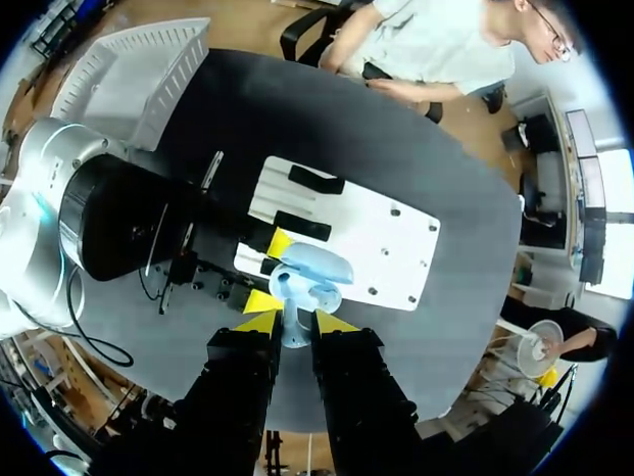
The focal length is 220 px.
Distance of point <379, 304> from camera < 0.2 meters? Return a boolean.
False
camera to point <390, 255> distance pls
I'd estimate 31.2 centimeters.
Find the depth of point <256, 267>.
I'd estimate 27.5 centimeters.
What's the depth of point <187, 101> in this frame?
About 24.4 centimeters from the camera.
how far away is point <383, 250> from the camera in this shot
About 30.9 centimeters from the camera.
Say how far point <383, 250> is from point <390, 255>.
Roughly 1.6 centimeters in a straight line.
